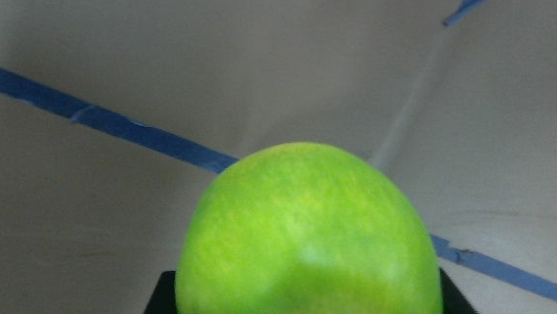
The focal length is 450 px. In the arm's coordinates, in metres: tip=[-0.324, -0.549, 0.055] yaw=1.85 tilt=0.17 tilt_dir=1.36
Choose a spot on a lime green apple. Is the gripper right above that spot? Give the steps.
Lime green apple: at (308, 252)
Going straight down, the gripper lands at: (299, 284)
Error right in the picture ≈ -0.003 m
Error up in the picture ≈ 0.027 m
Picture right, in the arm's axes = (cos(yaw), sin(yaw)) = (cos(1.85), sin(1.85)) = (-0.276, 0.961)
Picture up, in the arm's axes = (-sin(yaw), cos(yaw)) = (-0.961, -0.276)
Move = error right × picture right + error up × picture up = -0.003 × (-0.276, 0.961) + 0.027 × (-0.961, -0.276) = (-0.025, -0.010) m
New position = tip + move = (-0.324, -0.549) + (-0.025, -0.010) = (-0.349, -0.559) m
Length of the move = √((-0.025)² + (-0.010)²) = 0.027 m
Lined up (within 0.02 m)? 0.027 ≥ 0.02, so no
